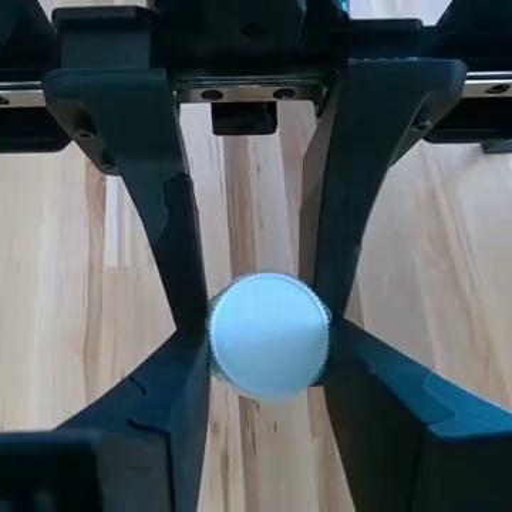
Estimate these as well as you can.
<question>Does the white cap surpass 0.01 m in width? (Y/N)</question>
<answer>Y</answer>
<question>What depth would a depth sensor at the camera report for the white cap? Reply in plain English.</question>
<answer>It's roughly 0.097 m from the lens.</answer>
